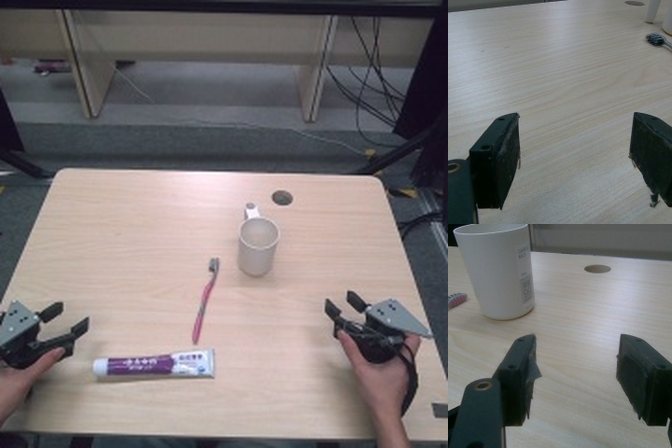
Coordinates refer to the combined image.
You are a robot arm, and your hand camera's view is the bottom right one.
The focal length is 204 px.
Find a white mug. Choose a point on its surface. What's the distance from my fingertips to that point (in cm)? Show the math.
Where the fingertips would meet: pixel (574, 347), depth: about 11.2 cm
White mug: pixel (498, 269), depth: about 20.4 cm
Forward = object depth - fingertip depth = 20.4 - 11.2 = 9.2 cm
Right of the fingertips: about -7.0 cm
Down from the fingertips: about -7.4 cm
Straight-line distance = sqrt(forward^2 + right^2 + down^2) = sqrt(9.2^2 + (-7.0)^2 + (-7.4)^2) = 13.7 cm
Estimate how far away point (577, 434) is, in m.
0.129
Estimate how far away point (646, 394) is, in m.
0.075
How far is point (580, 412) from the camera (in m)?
0.141
